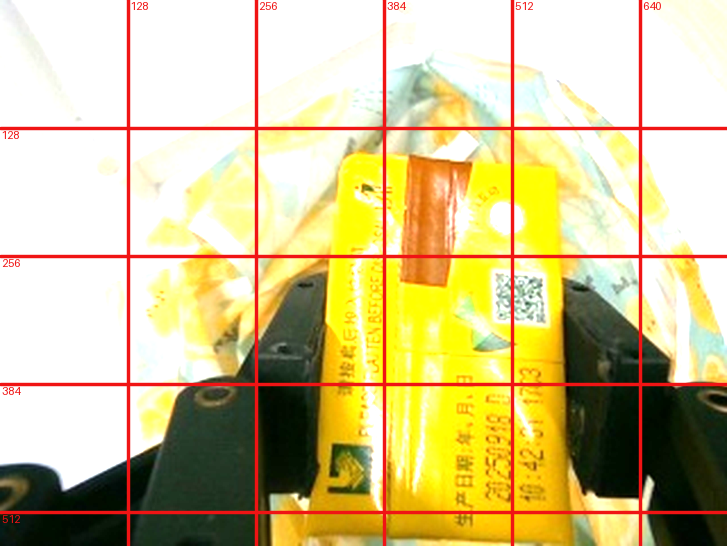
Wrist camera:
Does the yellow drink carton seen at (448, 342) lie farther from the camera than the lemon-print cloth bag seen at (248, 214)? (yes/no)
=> No
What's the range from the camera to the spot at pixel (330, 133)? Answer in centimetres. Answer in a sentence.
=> The camera is separated from the spot at pixel (330, 133) by 19.5 centimetres.
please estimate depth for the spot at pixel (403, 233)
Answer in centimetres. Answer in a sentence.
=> Measured from the camera, the spot at pixel (403, 233) is 8.7 centimetres away.
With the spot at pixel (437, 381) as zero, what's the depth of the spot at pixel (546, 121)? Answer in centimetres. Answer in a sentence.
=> Relative to the spot at pixel (437, 381), the spot at pixel (546, 121) is further back by 13.5 centimetres.
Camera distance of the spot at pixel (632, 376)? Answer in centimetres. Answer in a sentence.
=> Measured from the camera, the spot at pixel (632, 376) is 6.6 centimetres away.
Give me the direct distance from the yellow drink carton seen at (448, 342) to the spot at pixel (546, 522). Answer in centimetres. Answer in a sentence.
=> The spot at pixel (546, 522) lies at a distance from the yellow drink carton seen at (448, 342) of about 3.0 centimetres.
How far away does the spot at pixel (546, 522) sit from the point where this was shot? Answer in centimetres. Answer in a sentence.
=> Looking through the camera, the spot at pixel (546, 522) is about 7.2 centimetres away.
